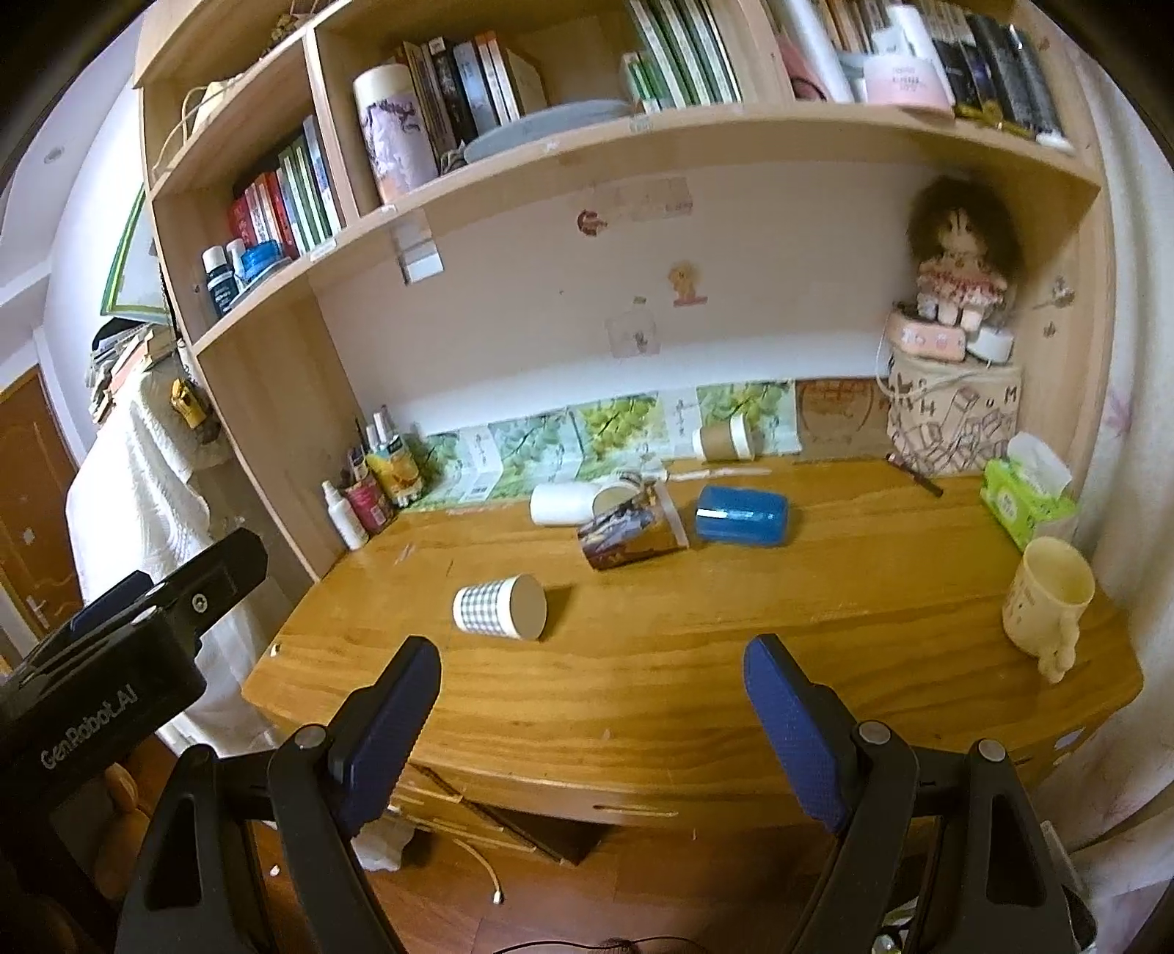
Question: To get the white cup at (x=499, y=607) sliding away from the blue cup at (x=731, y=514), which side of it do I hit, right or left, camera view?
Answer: right

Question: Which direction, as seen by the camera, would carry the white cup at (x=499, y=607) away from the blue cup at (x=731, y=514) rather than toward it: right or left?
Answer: left

